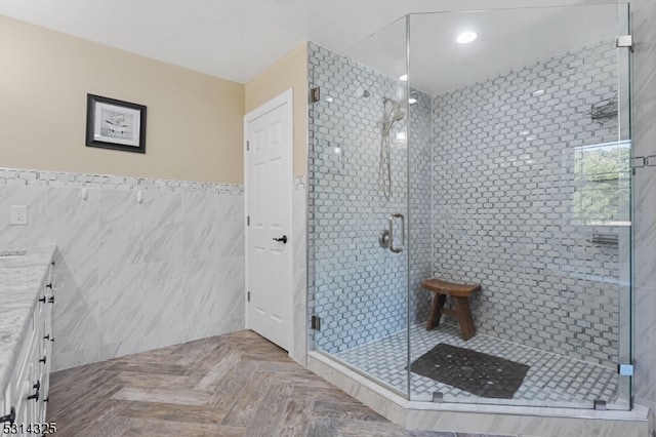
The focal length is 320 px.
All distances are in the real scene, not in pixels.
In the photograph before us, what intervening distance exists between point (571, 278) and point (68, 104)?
394 cm

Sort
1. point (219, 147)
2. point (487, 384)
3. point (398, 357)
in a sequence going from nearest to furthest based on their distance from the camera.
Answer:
point (487, 384) < point (398, 357) < point (219, 147)

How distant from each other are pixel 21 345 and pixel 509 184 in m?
3.04

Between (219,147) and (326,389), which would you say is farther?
(219,147)

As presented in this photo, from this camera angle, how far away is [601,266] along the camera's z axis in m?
2.23

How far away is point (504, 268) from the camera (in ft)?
9.05

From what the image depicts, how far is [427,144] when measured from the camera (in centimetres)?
284

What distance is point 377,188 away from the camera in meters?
2.67

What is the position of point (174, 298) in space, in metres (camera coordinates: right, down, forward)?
(-1.35, 0.70, 2.84)

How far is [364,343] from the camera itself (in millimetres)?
2672

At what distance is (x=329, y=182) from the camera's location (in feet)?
8.52

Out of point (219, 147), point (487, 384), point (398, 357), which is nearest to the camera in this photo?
point (487, 384)

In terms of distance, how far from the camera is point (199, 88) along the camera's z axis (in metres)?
2.98

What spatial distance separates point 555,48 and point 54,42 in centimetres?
365

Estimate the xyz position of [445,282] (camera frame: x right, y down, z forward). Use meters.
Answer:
(1.07, 0.58, 2.94)

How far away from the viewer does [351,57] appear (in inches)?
103

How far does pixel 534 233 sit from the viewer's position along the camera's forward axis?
8.54ft

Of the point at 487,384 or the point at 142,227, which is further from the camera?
the point at 142,227

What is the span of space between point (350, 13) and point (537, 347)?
9.36 feet

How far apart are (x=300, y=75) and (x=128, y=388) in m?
2.54

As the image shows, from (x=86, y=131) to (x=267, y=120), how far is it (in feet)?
4.54

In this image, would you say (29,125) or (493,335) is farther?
(493,335)

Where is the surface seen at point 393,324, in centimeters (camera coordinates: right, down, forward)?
(56, 90, 276)
